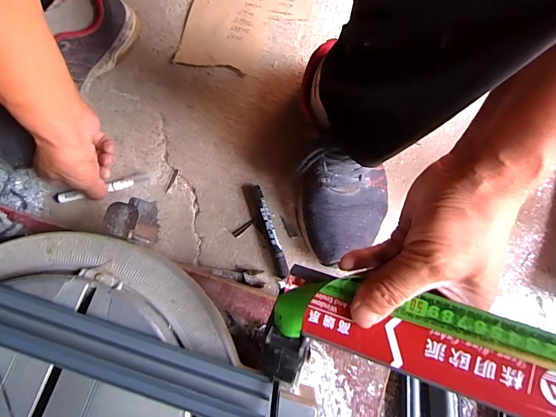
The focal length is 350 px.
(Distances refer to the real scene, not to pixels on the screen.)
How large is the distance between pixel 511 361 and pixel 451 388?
0.04 metres

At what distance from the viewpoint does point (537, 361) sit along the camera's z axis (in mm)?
221

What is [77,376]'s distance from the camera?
32.0cm

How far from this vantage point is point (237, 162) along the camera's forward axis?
494mm

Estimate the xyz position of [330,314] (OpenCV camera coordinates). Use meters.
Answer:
(0.039, 0.079, 0.263)

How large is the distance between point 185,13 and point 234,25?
8.3 cm

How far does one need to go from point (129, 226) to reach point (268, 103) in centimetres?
27.0

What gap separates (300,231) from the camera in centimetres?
46.3

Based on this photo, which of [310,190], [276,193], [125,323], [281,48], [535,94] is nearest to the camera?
[535,94]

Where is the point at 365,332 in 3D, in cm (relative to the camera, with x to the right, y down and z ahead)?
(6.3, 8.9, 25.4)

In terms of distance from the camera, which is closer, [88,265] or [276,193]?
[88,265]

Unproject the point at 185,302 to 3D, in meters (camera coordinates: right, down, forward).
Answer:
(-0.093, 0.095, 0.356)

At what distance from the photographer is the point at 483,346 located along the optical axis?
0.760 feet

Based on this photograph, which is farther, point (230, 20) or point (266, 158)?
point (230, 20)

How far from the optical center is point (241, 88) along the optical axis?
20.68 inches

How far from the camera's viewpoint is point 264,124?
1.668ft

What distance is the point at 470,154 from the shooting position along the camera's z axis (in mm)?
239

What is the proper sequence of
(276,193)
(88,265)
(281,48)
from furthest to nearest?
(281,48)
(276,193)
(88,265)

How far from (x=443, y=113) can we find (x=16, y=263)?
1.370 ft

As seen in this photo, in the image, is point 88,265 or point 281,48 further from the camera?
point 281,48

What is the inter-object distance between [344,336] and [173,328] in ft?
0.60

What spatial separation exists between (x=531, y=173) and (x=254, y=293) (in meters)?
0.29

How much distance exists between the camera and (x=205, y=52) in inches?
21.22
